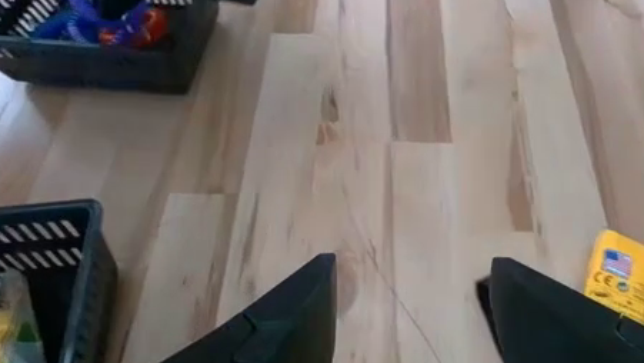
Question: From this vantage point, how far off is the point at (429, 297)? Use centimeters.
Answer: 24 cm.

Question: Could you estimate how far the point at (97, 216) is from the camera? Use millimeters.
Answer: 228 mm.

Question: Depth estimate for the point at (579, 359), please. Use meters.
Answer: 0.06 m.

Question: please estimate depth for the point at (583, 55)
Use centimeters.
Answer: 33 cm.

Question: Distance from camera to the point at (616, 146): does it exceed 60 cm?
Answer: Nope.

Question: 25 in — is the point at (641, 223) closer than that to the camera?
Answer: Yep.

